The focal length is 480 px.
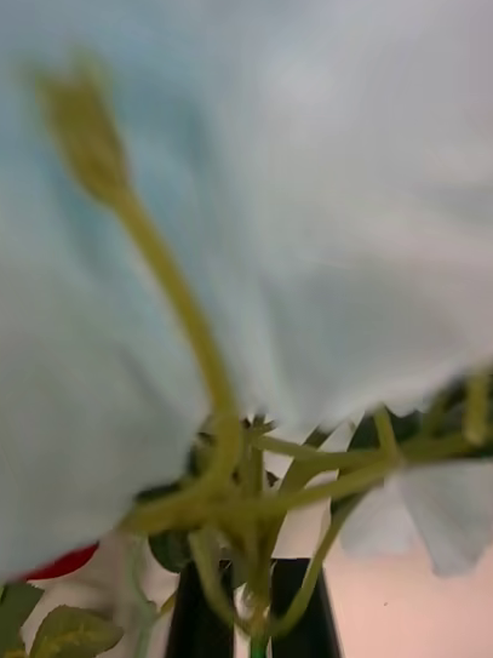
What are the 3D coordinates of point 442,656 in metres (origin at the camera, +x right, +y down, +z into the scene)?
(0.081, 0.135, 0.193)

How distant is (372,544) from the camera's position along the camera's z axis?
20.4 cm

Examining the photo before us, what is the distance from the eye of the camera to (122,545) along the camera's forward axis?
246 mm

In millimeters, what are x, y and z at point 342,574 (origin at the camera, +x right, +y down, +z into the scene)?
(43, 110, 210)

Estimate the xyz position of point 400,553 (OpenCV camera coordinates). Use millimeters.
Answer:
(66, 97, 203)

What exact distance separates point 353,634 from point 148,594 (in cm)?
10.2

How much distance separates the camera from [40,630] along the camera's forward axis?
23.5 centimetres

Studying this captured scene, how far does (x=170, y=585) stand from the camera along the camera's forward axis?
0.234 meters

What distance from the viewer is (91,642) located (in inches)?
9.10

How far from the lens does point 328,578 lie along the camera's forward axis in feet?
0.696

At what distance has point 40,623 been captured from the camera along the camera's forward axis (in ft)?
0.827

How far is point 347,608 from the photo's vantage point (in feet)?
0.680

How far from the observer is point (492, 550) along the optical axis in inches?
7.60
